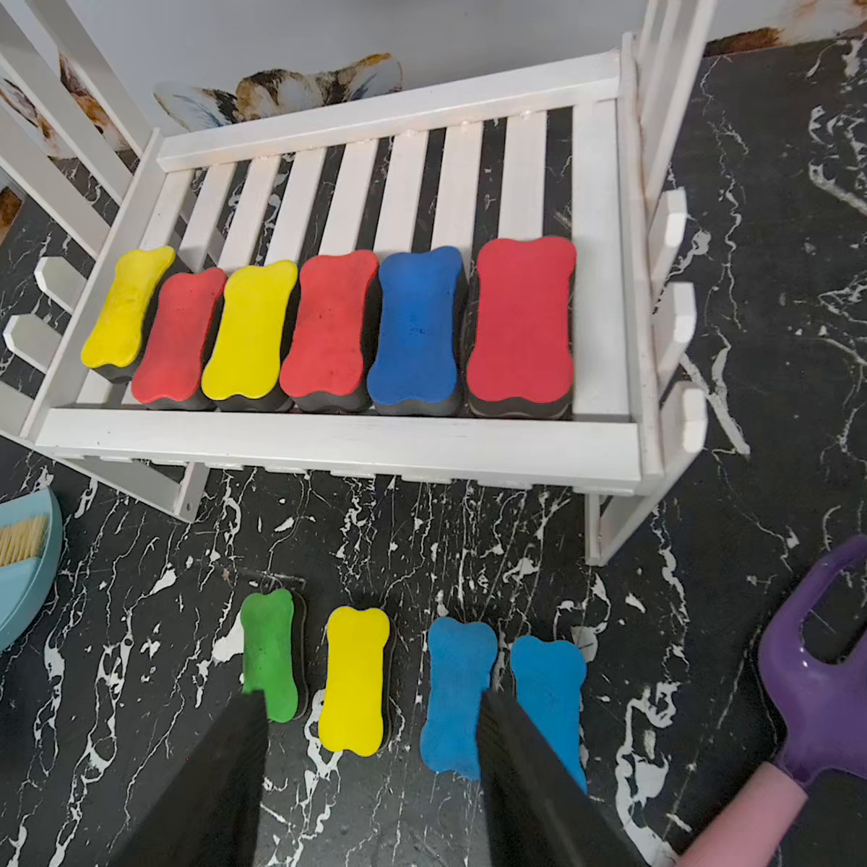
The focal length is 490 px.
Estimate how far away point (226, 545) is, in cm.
35.7
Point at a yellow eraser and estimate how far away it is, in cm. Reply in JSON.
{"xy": [357, 630], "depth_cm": 28.9}
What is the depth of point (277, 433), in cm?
20.8
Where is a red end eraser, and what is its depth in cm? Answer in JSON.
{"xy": [329, 359], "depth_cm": 20.2}
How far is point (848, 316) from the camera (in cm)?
29.7
